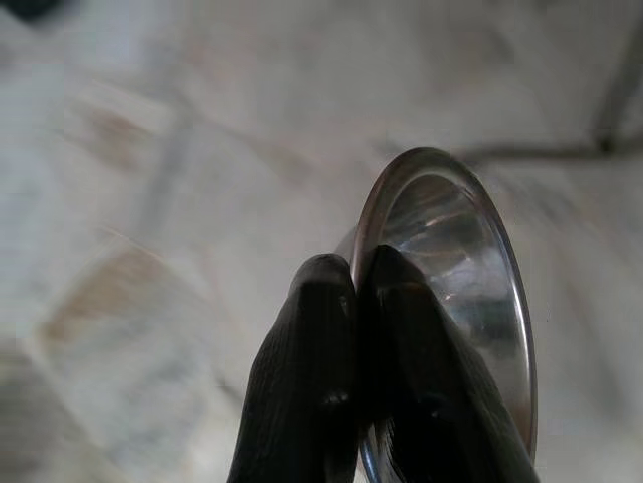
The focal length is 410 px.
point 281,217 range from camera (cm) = 83.1
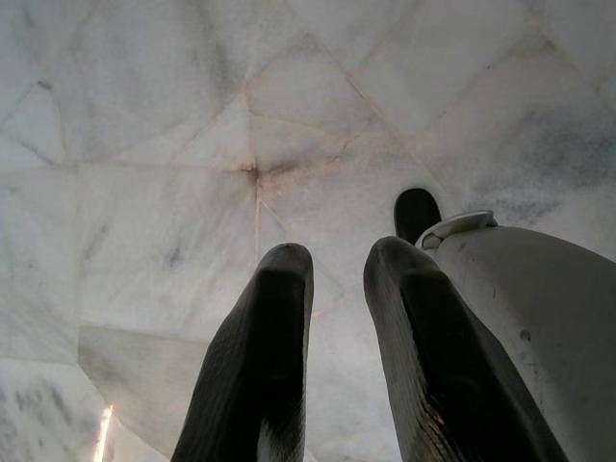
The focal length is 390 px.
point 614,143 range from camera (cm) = 56.8
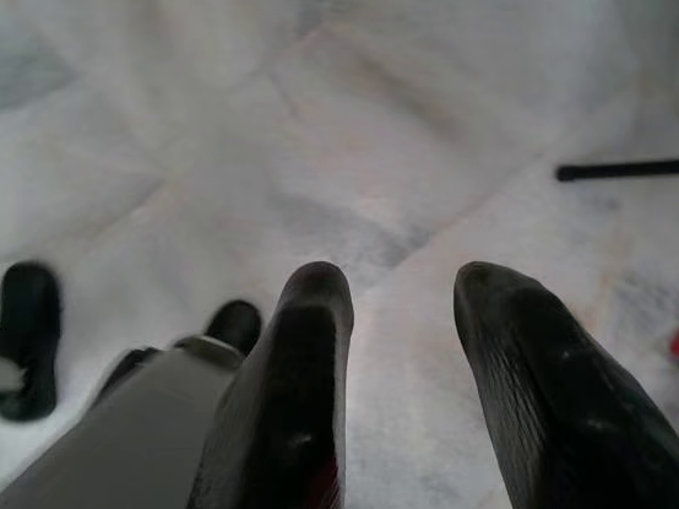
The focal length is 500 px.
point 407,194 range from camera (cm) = 67.3
